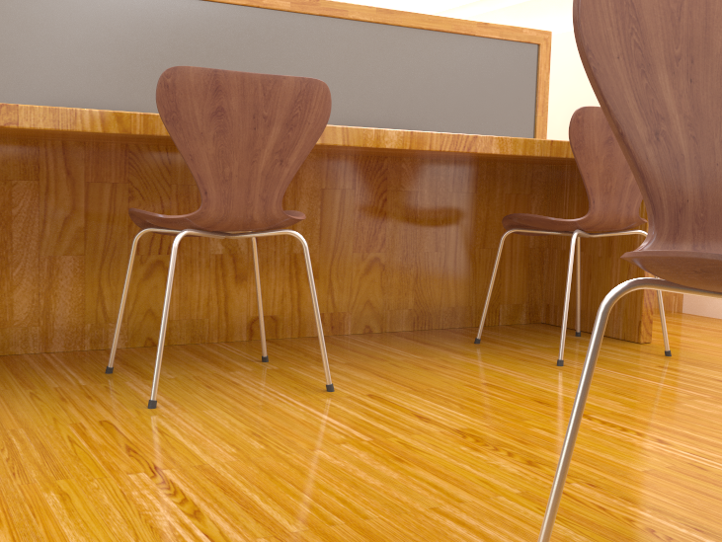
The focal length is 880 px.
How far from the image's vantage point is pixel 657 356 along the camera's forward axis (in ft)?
8.30

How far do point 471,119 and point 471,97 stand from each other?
0.08 meters

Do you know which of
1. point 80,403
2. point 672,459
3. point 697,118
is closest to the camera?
point 697,118

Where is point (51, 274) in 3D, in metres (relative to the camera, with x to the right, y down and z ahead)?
(-0.81, 0.01, 2.27)

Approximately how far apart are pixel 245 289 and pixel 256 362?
0.36 m

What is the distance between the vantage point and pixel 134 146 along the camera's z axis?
7.71 feet

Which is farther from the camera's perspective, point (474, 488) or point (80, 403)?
point (80, 403)

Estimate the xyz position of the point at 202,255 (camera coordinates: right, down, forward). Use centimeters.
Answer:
(-45, -4, 248)

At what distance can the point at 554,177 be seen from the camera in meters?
3.06

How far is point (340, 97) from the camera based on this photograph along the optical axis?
8.86 ft

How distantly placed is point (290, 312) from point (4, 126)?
1.09m

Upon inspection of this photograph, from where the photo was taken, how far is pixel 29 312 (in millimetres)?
2253

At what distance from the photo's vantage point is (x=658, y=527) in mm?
1211

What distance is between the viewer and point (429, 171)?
9.30 feet

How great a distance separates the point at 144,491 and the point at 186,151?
0.75 meters

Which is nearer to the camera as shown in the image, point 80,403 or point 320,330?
point 80,403

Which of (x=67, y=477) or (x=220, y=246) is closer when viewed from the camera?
(x=67, y=477)

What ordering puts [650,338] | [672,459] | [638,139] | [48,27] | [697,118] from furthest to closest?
[650,338], [48,27], [672,459], [697,118], [638,139]

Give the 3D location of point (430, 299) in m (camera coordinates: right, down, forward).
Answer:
(0.23, 0.09, 2.88)

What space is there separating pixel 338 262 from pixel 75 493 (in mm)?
1525

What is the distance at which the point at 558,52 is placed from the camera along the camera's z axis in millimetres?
4129

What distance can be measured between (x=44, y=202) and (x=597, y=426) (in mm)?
1463

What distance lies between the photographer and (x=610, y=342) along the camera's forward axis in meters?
2.76
